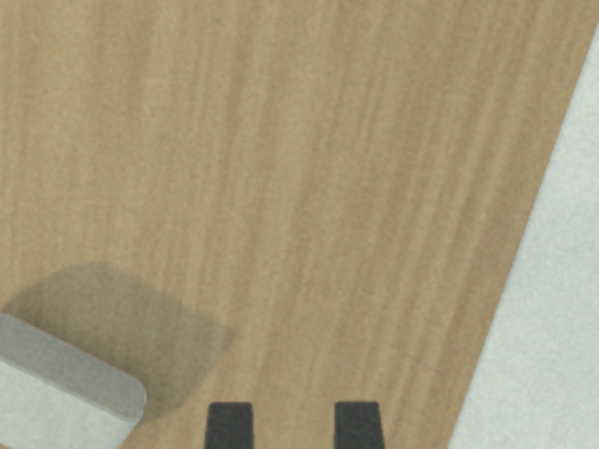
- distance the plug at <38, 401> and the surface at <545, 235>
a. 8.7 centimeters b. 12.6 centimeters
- b
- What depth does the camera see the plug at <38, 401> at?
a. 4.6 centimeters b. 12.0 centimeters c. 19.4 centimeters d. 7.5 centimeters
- c
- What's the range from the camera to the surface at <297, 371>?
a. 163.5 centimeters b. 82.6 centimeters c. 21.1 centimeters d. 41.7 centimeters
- c
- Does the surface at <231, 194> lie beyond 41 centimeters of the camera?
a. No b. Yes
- a
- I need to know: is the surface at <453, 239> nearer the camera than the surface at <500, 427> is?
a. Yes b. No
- a
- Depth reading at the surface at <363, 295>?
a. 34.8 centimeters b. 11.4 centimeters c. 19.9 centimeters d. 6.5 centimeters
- c
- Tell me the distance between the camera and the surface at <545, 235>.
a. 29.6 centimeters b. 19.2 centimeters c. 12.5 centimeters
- b
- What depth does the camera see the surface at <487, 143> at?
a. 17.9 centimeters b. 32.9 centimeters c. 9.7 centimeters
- a
